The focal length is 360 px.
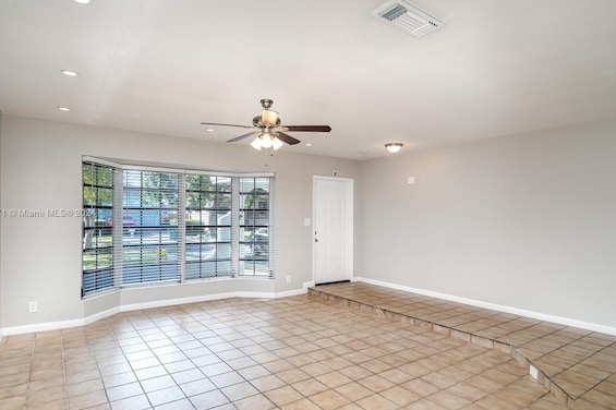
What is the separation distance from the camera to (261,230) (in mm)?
6453

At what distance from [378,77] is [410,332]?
124 inches

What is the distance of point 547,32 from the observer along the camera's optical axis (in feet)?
7.87

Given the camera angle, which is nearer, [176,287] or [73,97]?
[73,97]

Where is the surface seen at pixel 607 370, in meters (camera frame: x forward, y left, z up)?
(3.35, -2.78, -1.54)

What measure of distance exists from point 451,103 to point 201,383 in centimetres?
366

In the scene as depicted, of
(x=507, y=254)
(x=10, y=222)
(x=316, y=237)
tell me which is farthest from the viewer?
(x=316, y=237)

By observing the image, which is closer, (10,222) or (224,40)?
(224,40)

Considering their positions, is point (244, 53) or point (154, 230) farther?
point (154, 230)

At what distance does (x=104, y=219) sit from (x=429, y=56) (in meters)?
4.74

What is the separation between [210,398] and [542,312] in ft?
14.6

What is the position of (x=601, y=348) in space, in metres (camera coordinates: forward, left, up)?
(3.88, -3.15, -1.54)

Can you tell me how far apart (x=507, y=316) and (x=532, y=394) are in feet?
7.23

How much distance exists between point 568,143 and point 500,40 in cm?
301

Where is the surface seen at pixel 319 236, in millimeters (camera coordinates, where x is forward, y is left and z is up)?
(7130, -233, -617)

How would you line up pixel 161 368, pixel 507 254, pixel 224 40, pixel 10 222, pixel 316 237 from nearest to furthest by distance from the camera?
1. pixel 224 40
2. pixel 161 368
3. pixel 10 222
4. pixel 507 254
5. pixel 316 237

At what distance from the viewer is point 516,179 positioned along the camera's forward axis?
5222 millimetres

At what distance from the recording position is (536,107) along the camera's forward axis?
3963 mm

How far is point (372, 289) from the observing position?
22.2 ft

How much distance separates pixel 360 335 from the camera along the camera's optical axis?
448cm

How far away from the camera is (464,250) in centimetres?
581

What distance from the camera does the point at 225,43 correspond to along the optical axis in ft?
8.40

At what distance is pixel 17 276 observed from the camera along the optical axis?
14.3 feet
